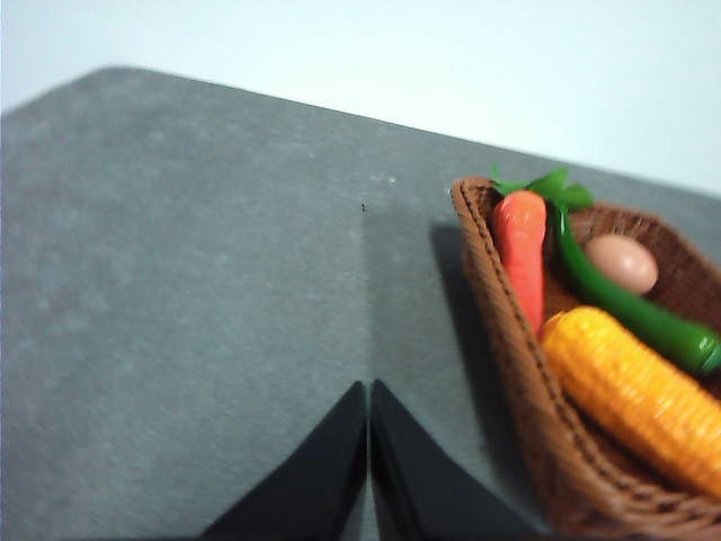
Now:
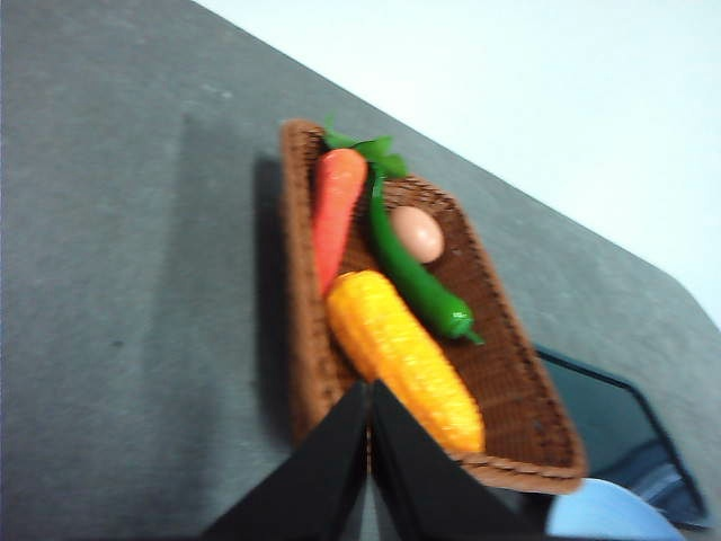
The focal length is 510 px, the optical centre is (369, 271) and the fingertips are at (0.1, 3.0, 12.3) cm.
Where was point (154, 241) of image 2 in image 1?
[358, 318]
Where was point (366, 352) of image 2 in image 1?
[604, 398]
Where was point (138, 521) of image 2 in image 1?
out of view
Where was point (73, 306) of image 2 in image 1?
[301, 385]
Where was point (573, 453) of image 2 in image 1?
out of view
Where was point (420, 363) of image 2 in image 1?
[677, 403]
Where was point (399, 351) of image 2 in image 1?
[647, 392]
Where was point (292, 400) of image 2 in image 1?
[531, 464]
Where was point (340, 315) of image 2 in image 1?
[562, 359]
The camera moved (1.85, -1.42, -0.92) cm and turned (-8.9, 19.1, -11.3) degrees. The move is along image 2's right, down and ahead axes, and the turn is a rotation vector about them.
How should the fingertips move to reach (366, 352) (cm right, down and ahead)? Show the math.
In image 1: (604, 398)
Lens distortion: small
Without the rotation = (604, 398) rotated by (8.9, -19.1, 11.3) degrees = (398, 332)
Shift in x = 398 − 366 = 32 px
Pixels from centre = 398 − 369 = 29 px
Depth = (focal length × move right − pixels from centre × move ahead) / shift = (510 × 1.85 − 29 × (-0.92)) / 32 = (943.5 − (-26.68)) / 32 = 970.18 / 32 = 30.3 cm
Right of the camera = (x − centre x) × depth / focal length = (366 − 369) × 30.3 / 510 = -0.2 cm
Down from the camera = (y − centre y) × depth / focal length = (352 − 271) × 30.3 / 510 = 4.8 cm
From the fingertips = (right, down, depth) − fingertips = (-0.2, 4.8, 30.3) − (0.1, 3.0, 12.3) = (-0.3, 1.8, 18.0) cm
Is that point where the fingertips would close? no
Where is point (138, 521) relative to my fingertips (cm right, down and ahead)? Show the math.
In image 1: out of view, so can't triangulate
Depth by eye ≈ 21.7 cm
Right of the camera = (x − centre x) × depth / focal length = (138 − 369) × 21.7 / 510 = -9.8 cm
Down from the camera = (y − centre y) × depth / focal length = (521 − 271) × 21.7 / 510 = 10.6 cm
From the fingertips = (right, down, depth) − fingertips = (-9.8, 10.6, 21.7) − (0.1, 3.0, 12.3) = (-9.9, 7.6, 9.4) cm
Is that point where the fingertips would close? no
